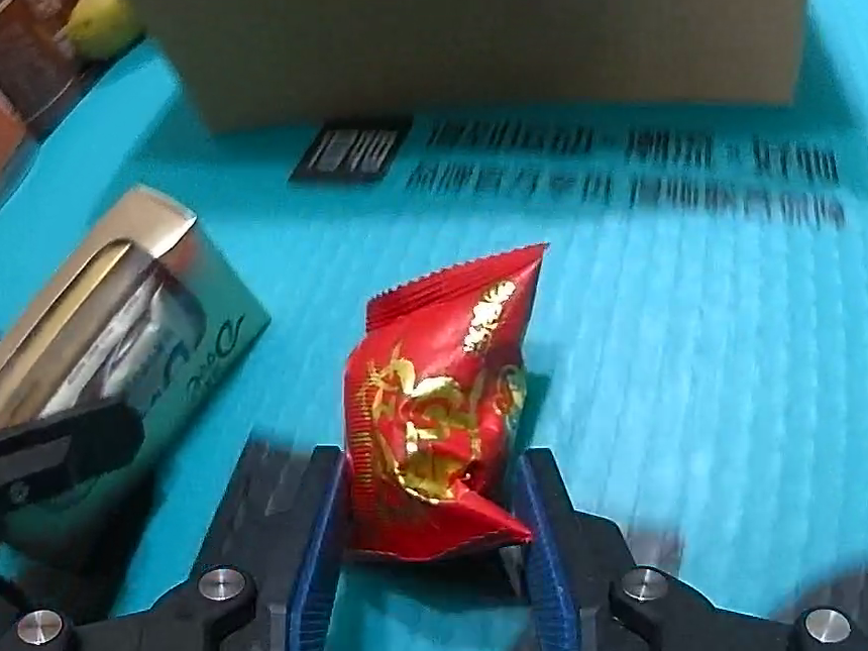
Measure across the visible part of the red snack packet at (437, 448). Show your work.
Actual size: about 5.8 cm
Opposite edges: (432, 562), (446, 268)
Apparent size = sqrt((446 - 432)^2 + (562 - 268)^2) = 294 px
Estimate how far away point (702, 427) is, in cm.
12.8
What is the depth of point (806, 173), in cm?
16.1
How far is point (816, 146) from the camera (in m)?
0.166
